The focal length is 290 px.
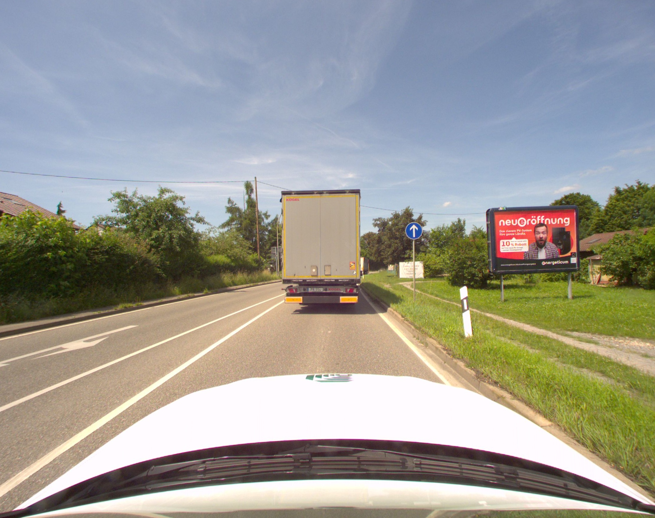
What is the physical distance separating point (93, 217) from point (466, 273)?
22.1 m

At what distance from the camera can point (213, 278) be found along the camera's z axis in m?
20.2

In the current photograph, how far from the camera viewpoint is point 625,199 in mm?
39107

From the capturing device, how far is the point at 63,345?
5.78 m

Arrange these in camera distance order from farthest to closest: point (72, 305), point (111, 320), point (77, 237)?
point (77, 237)
point (72, 305)
point (111, 320)

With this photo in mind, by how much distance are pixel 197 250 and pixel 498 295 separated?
58.9 ft

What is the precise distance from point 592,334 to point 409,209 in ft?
103

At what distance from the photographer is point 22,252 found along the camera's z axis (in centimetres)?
858

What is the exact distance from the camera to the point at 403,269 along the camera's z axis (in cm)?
3232

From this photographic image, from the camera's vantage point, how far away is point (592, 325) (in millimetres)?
7957

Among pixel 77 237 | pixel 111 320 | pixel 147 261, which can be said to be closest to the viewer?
pixel 111 320

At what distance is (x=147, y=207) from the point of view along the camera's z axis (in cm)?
1651

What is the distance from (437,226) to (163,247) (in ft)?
200

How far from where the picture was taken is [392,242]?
116ft

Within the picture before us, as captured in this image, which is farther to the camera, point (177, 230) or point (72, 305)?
point (177, 230)

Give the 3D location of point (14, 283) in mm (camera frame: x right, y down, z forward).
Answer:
(-9524, 735, 8574)

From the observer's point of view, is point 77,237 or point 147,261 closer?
point 77,237

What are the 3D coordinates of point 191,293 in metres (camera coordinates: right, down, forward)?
(-7.86, 2.00, 16.30)

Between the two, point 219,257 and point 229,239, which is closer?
point 219,257

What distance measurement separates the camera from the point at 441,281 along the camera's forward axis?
25.2 metres

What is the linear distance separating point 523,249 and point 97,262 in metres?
17.5

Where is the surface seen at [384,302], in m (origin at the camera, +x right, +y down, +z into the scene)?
(2.16, 1.65, 10.95)

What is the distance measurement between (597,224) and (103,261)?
55777 millimetres
